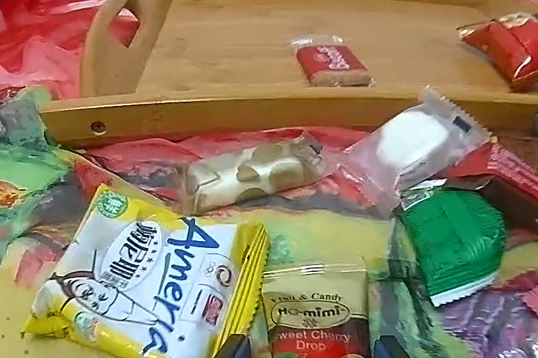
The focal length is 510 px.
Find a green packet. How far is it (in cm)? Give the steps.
Pixel: (457, 234)
Edges: (414, 250), (503, 219)
Apparent size = sqrt((503 - 414)**2 + (250 - 219)**2) = 94 px
True size ~ 3.9 cm
Distance from the camera = focal length * true size / apparent size = 510 * 3.9 / 94 = 21.2 cm
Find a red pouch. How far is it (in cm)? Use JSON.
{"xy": [530, 49], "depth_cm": 30.1}
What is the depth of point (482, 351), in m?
0.18
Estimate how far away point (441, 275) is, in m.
0.19
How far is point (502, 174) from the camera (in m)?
0.21
